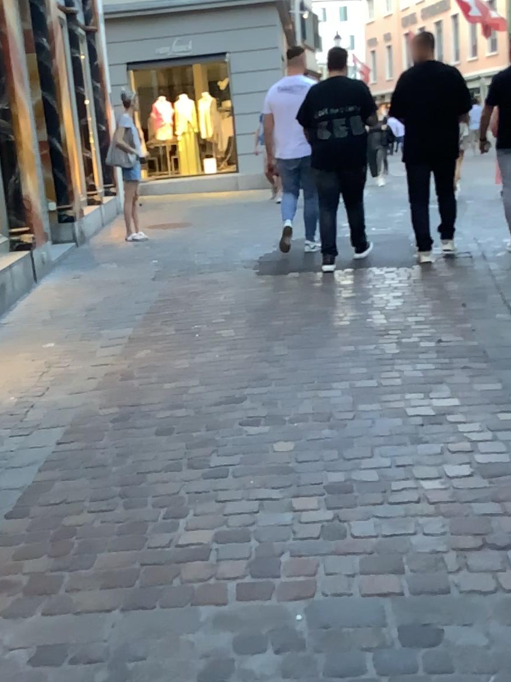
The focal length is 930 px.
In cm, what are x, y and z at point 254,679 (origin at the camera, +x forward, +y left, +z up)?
(214, 0, -78)

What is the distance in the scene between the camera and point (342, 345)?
5011mm

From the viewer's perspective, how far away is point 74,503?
3283mm

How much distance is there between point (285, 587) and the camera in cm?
256

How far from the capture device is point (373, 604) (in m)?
2.43

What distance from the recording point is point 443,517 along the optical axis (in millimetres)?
2909

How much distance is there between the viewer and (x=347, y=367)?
4620mm

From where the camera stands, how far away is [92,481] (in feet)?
11.4

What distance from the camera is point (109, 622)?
2.45 meters

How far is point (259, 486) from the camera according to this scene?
328cm

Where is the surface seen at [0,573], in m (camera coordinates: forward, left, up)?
(2.79, 0.77, -0.71)

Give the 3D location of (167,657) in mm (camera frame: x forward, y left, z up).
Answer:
(2258, 216, -771)
